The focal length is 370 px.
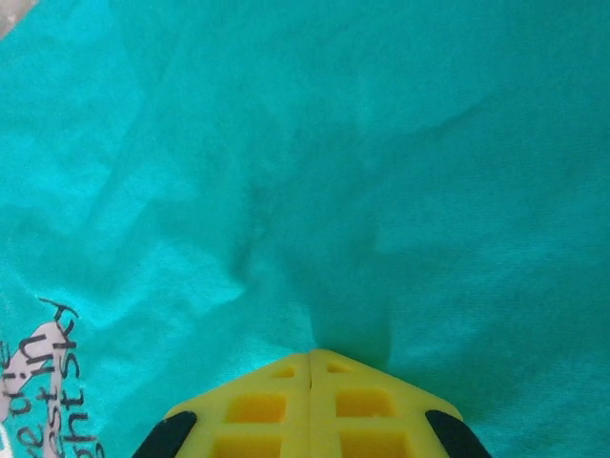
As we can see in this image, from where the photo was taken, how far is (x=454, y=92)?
0.077m

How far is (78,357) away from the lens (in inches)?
5.66

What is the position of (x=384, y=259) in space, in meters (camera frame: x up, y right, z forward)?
(-0.007, 0.019, 0.090)

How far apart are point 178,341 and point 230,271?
3.4 cm

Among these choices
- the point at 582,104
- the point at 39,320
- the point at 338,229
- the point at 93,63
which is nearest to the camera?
the point at 582,104

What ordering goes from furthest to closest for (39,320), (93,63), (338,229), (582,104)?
(39,320)
(93,63)
(338,229)
(582,104)

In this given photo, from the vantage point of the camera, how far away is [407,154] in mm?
85

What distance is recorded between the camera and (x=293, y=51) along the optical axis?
0.311 feet

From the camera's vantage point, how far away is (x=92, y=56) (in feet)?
0.419

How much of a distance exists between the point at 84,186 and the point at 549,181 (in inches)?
5.67

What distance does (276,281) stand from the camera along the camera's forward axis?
0.329ft

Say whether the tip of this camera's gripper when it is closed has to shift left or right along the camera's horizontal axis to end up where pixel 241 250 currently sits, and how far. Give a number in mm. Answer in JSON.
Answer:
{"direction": "left", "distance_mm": 20}

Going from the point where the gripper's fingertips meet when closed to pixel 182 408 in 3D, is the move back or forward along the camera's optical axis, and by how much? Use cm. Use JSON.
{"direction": "back", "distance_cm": 2.7}

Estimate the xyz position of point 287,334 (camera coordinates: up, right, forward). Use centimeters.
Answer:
(-2.9, -0.5, 10.1)

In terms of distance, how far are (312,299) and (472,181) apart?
0.048 metres

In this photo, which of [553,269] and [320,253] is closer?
[553,269]

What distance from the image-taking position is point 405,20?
0.266 feet

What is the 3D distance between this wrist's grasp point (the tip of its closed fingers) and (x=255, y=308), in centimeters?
2.3

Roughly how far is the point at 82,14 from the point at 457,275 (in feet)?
0.473

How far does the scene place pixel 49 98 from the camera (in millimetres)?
138

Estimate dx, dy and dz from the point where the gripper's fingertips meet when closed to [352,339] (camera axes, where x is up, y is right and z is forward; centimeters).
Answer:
(0.7, 1.1, 0.2)

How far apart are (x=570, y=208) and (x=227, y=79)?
3.51 inches

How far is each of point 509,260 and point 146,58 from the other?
0.388 ft

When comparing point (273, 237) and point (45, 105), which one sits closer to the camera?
point (273, 237)

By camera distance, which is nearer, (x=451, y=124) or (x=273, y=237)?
(x=451, y=124)

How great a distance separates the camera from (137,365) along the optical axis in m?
0.128

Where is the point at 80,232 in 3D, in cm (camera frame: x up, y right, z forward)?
(-0.1, -8.4, 13.8)
